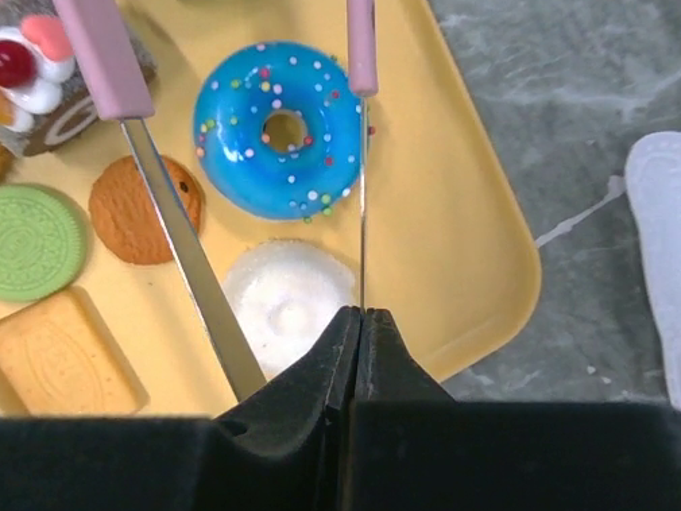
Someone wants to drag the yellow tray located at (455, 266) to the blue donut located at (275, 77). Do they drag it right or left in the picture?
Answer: left
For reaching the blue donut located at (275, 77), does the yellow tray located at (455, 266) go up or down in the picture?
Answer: up
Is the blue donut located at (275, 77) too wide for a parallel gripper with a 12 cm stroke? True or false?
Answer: false
